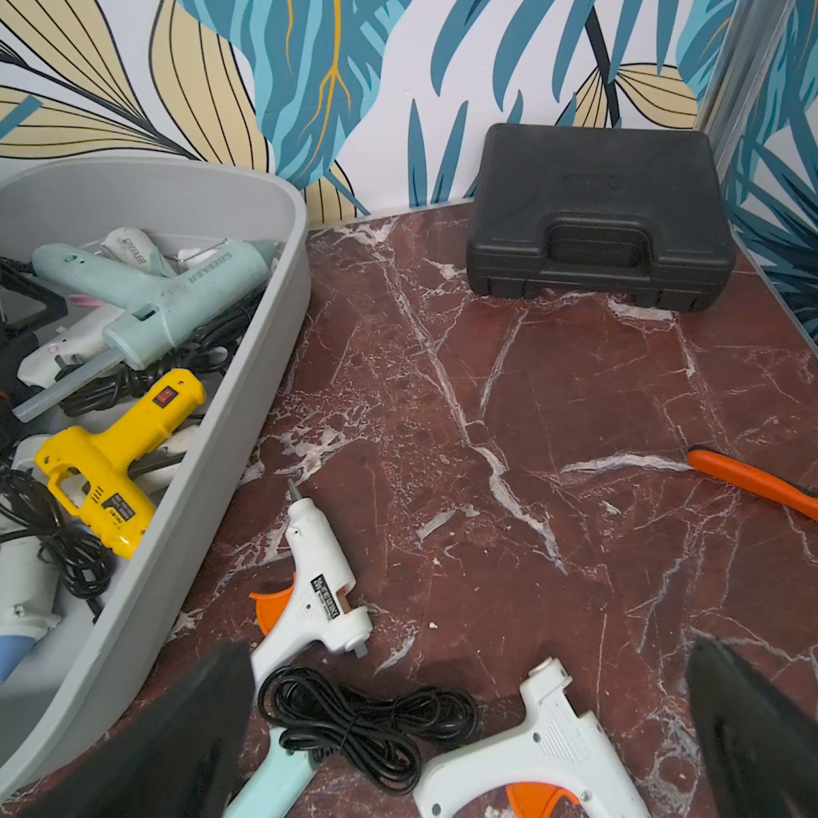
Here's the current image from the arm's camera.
Q: What is the two-direction offset between the gripper axis and the white glue gun at (552, 759)?
A: 48 mm to the right; 196 mm down
Q: the hot melt glue gun at (79, 458) less than 170 mm from the end effector fingertips
A: no
Q: Sideways adjustment for the light-grey plastic tub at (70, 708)?
A: 195 mm to the left
Q: Based on this wrist cam shot, is the mint glue gun at (170, 305) left of where the TCP is now?
A: yes
Q: What is the depth gap between the gripper fingertips and the light-grey plastic tub, along the approach direction only?
A: 75 mm
Q: How much higher or lower than the tool line is the light-grey plastic tub, as seen by the wrist camera?
A: 138 mm down
